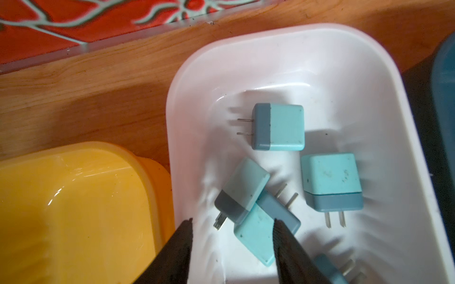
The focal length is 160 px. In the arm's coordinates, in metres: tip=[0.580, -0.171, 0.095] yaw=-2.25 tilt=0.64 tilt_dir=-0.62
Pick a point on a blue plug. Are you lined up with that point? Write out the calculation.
Blue plug: at (278, 130)
Going straight down, the gripper lands at: (231, 213)
Error right in the image: about 0.042 m
Error up in the image: about 0.064 m
Image right, in the arm's axes = (cos(yaw), sin(yaw)) = (cos(-2.25), sin(-2.25)) = (-0.628, -0.778)
Image up, in the arm's axes = (-sin(yaw), cos(yaw)) = (0.778, -0.628)
Move = error right * image right + error up * image up = 0.042 * (-0.628, -0.778) + 0.064 * (0.778, -0.628) = (0.023, -0.073) m
New position = tip + move = (0.580, -0.171) + (0.023, -0.073) = (0.603, -0.244) m
Length of the move = sqrt(0.023^2 + (-0.073)^2) = 0.077 m
Lined up (within 0.02 m)? 0.077 >= 0.02, so no
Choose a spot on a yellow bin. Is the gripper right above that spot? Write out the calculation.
Yellow bin: at (87, 209)
Going straight down, the gripper lands at: (231, 213)
Error right in the image: about -0.152 m
Error up in the image: about -0.007 m, after correcting for the viewing angle (in raw pixels, the point is above the landing spot)
Image right, in the arm's axes = (cos(yaw), sin(yaw)) = (cos(-2.25), sin(-2.25)) = (-0.628, -0.778)
Image up, in the arm's axes = (-sin(yaw), cos(yaw)) = (0.778, -0.628)
Move = error right * image right + error up * image up = -0.152 * (-0.628, -0.778) + (-0.007) * (0.778, -0.628) = (0.090, 0.123) m
New position = tip + move = (0.580, -0.171) + (0.090, 0.123) = (0.670, -0.048) m
Length of the move = sqrt(0.090^2 + 0.123^2) = 0.152 m
Lined up (within 0.02 m)? 0.152 >= 0.02, so no
